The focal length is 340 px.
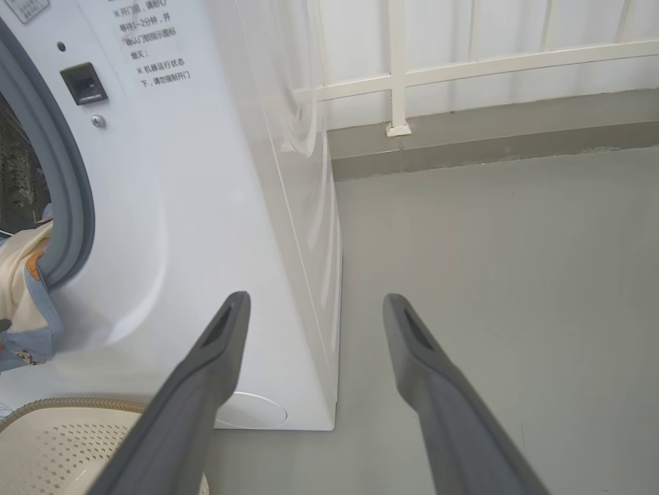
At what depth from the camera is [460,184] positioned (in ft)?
2.969

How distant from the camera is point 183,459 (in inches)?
2.26

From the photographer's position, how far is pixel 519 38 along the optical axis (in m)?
0.886

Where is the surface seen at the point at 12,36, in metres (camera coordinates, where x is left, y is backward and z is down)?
(0.184, -0.174, -0.123)

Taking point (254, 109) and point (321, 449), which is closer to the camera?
point (254, 109)

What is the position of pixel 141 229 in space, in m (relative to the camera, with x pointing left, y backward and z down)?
(0.150, -0.259, -0.014)

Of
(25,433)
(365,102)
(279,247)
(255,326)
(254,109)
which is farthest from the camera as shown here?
(365,102)

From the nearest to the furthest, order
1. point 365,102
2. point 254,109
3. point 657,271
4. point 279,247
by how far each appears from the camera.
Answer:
point 254,109 < point 279,247 < point 657,271 < point 365,102

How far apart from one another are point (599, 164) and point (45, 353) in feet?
3.776

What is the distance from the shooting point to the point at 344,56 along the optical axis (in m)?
0.910

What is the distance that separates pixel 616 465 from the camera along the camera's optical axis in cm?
38.0

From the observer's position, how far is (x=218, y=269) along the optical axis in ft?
0.848

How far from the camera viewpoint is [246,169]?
205 millimetres

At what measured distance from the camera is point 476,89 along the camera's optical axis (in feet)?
3.439

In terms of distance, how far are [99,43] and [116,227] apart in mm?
145

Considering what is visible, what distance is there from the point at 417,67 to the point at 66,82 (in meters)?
0.931

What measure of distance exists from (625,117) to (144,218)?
116.6 centimetres

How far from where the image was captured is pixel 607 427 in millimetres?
413

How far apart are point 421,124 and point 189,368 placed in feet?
3.660

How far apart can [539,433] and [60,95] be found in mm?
577

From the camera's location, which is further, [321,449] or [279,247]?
[321,449]

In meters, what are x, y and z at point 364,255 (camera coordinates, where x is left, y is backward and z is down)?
(-0.075, -0.734, 0.018)

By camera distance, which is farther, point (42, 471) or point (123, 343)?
point (42, 471)
